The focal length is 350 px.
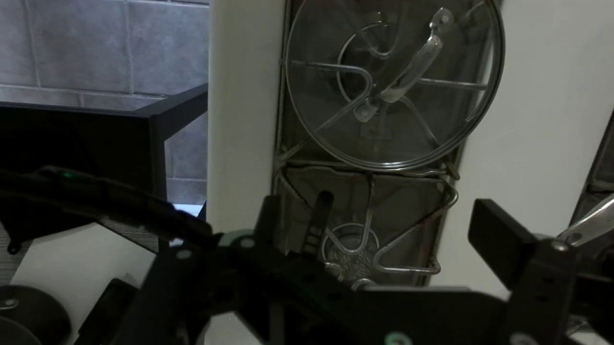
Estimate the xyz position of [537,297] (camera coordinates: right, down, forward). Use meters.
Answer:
(0.054, 0.029, 0.084)

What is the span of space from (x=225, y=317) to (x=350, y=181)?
0.25 metres

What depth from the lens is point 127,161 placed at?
560 millimetres

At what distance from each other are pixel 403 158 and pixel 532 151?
6.73 inches

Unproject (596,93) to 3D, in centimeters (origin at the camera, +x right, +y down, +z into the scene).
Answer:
(32.6, -9.2, 40.0)

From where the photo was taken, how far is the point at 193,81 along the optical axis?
1207 mm

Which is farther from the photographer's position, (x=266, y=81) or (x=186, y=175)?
(x=186, y=175)

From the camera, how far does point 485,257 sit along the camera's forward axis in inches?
5.82

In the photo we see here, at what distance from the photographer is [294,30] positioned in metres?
0.36

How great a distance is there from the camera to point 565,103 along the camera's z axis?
40.3 centimetres

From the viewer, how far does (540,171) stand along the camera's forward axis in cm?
42.9

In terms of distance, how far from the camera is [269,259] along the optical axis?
10.4 centimetres

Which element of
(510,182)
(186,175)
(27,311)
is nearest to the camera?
(510,182)

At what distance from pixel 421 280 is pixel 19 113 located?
2.054ft

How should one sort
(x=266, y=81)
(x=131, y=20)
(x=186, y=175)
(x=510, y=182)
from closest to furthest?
1. (x=266, y=81)
2. (x=510, y=182)
3. (x=131, y=20)
4. (x=186, y=175)

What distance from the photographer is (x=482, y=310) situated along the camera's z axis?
0.09m

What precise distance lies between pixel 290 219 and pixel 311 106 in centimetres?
14.3

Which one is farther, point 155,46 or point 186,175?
point 186,175

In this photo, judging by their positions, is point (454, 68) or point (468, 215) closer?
point (454, 68)

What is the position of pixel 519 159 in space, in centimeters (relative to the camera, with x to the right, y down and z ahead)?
(25.2, -1.7, 42.3)

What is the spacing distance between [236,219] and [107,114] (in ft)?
0.93

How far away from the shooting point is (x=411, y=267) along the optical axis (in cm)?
45.1

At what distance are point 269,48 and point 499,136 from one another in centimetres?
28.0
